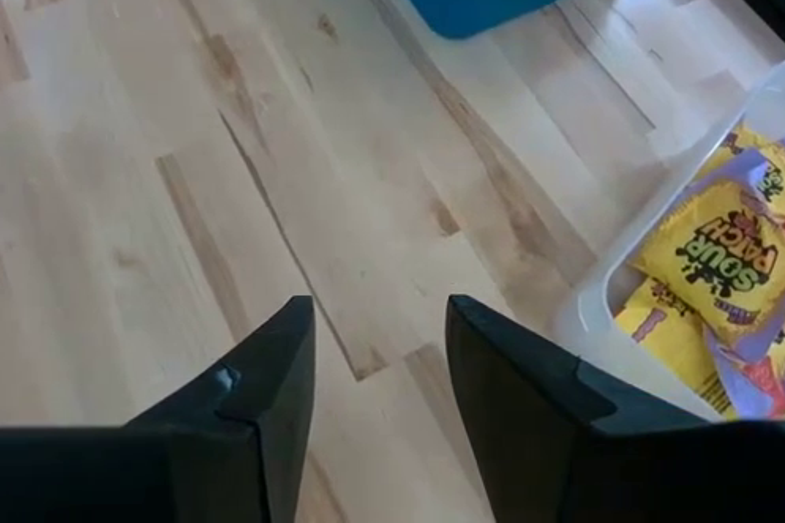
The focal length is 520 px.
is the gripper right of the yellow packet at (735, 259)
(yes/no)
no
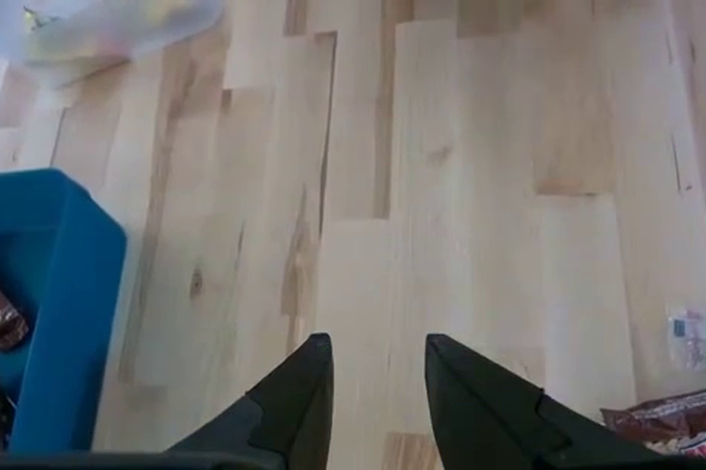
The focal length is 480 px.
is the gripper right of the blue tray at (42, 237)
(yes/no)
yes
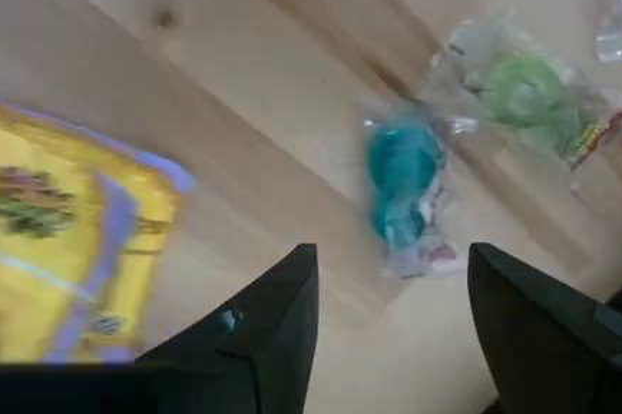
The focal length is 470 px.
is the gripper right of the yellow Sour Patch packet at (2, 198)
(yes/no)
yes
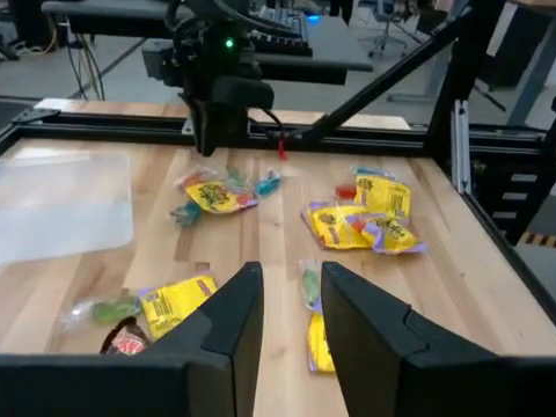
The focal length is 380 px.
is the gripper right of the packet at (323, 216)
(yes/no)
no
